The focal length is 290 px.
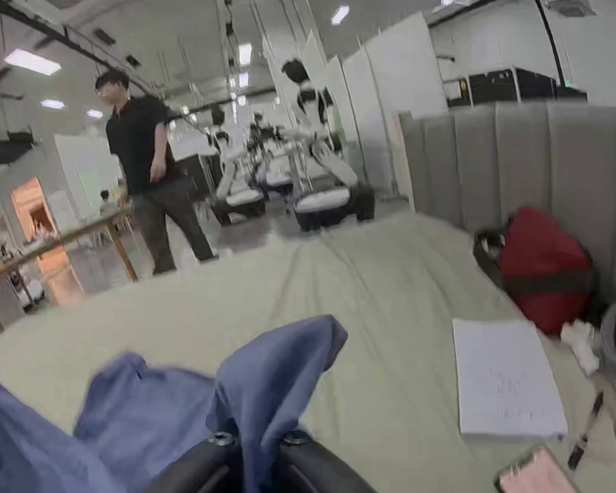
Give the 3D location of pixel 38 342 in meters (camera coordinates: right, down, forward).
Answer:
(-0.943, 0.302, 0.676)

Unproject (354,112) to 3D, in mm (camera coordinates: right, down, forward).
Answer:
(682, -1841, 3773)

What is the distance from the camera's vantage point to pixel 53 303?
2662 mm

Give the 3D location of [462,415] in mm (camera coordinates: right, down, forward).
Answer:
(198, 191, 285)

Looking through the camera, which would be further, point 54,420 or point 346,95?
point 346,95

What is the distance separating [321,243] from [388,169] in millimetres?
2722

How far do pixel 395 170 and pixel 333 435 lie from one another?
10.747 ft

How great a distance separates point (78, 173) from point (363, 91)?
21.994 feet

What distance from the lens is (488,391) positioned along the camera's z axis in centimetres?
30.3

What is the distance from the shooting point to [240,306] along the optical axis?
665 mm

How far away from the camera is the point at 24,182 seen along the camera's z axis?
4815mm

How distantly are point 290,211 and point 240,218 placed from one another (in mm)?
660

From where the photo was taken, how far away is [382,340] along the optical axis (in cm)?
45.5

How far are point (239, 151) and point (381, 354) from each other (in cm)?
356.4

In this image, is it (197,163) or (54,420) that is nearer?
(54,420)

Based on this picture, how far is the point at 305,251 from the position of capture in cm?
92.9

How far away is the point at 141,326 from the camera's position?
2.154ft

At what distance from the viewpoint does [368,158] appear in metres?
3.789

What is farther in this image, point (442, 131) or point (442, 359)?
point (442, 131)

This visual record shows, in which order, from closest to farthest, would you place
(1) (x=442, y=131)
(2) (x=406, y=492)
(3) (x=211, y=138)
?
(2) (x=406, y=492)
(1) (x=442, y=131)
(3) (x=211, y=138)

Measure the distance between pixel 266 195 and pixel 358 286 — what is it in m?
4.122

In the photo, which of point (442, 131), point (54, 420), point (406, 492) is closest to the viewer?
point (406, 492)

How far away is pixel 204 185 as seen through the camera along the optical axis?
8.007 metres
